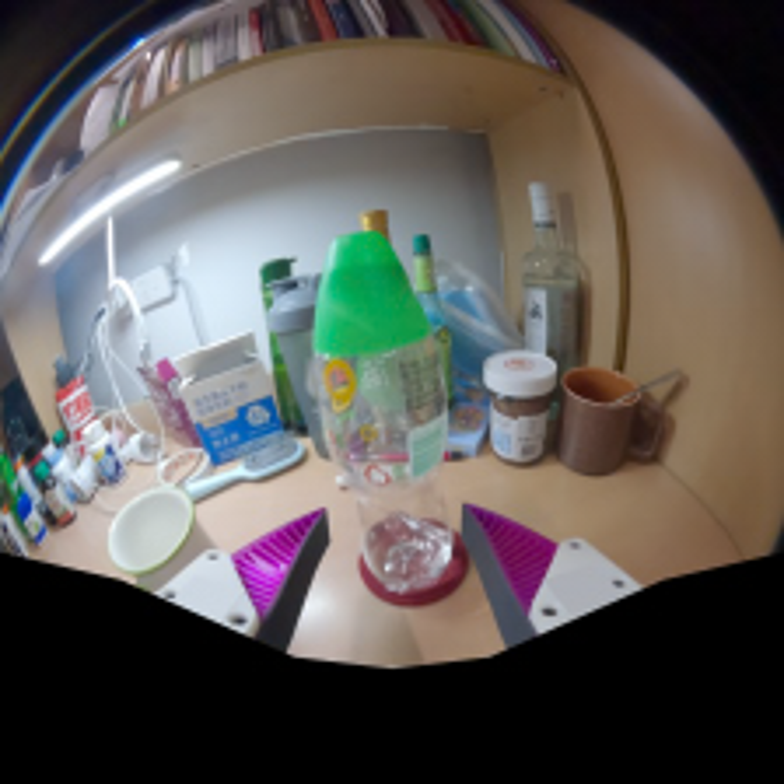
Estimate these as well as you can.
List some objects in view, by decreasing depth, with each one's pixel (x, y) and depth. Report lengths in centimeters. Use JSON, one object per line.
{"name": "green bottle", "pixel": [425, 288], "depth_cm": 35.4}
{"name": "green bottle", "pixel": [271, 271], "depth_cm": 35.4}
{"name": "clear glass bottle", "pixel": [551, 274], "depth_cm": 31.1}
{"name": "gray shaker bottle", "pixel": [292, 313], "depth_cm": 28.2}
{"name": "jar with white lid", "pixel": [523, 383], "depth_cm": 27.1}
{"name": "brown mug", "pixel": [600, 432], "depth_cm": 24.6}
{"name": "red round coaster", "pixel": [449, 579], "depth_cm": 19.6}
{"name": "clear plastic bottle", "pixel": [383, 411], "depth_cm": 13.0}

